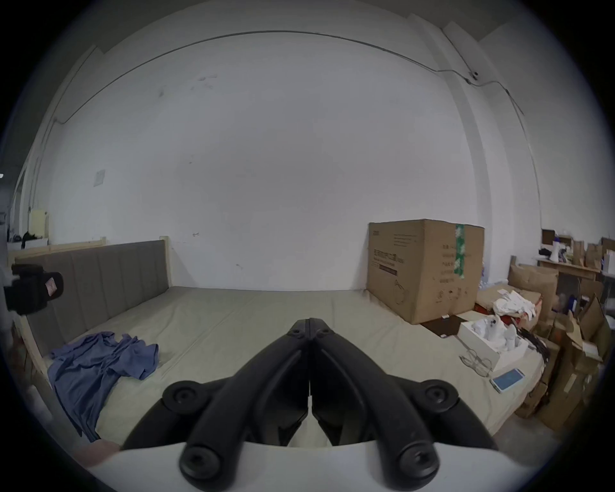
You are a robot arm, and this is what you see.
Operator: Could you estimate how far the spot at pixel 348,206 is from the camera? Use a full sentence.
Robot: Along the camera's viewing axis, the spot at pixel 348,206 is 125.8 cm out.
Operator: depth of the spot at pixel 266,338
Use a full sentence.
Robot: The range from the camera to the spot at pixel 266,338 is 63.1 cm.
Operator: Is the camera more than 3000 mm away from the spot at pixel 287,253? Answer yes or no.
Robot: No
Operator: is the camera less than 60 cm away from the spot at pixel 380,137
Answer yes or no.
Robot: No
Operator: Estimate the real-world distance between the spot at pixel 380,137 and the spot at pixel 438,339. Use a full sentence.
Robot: The vector from the spot at pixel 380,137 to the spot at pixel 438,339 has a length of 143.8 cm.
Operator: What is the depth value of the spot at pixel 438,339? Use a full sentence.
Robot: Along the camera's viewing axis, the spot at pixel 438,339 is 56.2 cm out.
